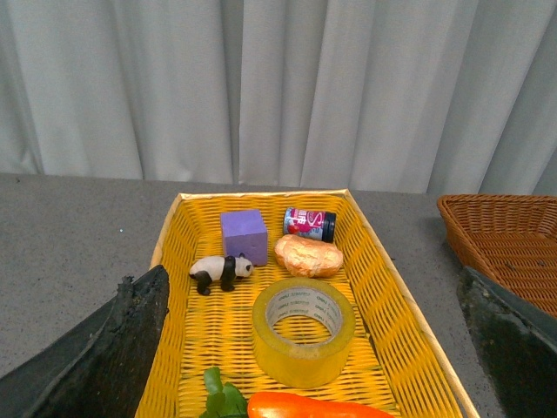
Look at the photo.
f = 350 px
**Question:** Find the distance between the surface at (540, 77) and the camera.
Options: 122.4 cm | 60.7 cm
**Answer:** 60.7 cm

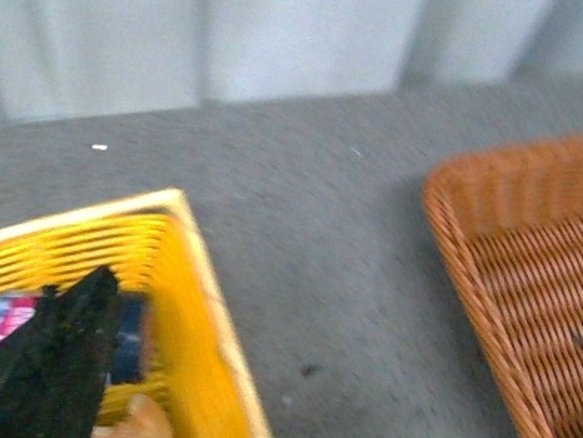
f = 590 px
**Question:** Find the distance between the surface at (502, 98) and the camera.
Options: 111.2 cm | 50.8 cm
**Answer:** 50.8 cm

